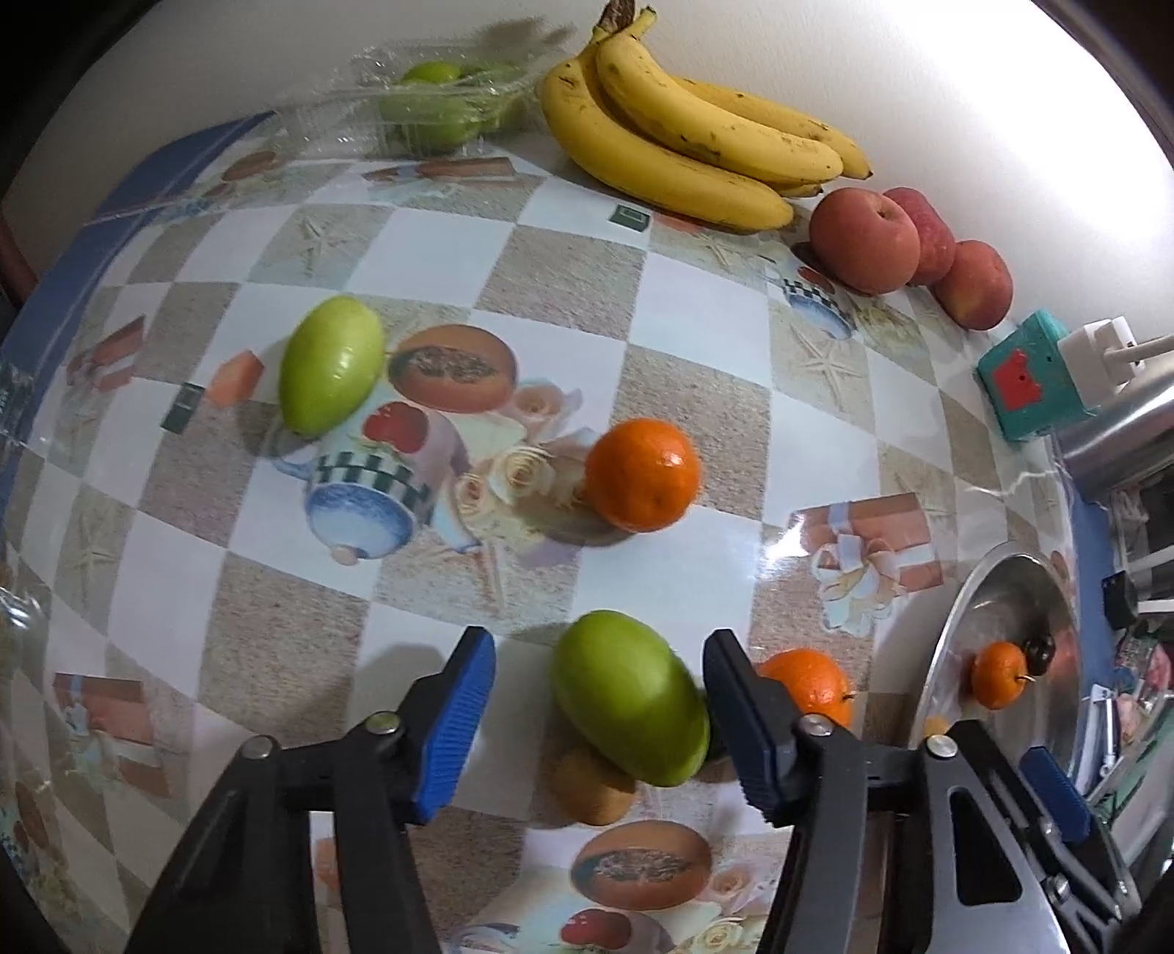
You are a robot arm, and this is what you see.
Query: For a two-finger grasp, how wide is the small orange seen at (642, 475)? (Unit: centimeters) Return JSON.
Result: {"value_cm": 3.6}
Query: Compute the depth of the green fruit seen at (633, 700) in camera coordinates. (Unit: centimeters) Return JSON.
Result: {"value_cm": 10.8}
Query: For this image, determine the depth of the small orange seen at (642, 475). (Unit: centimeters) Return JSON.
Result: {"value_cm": 13.1}
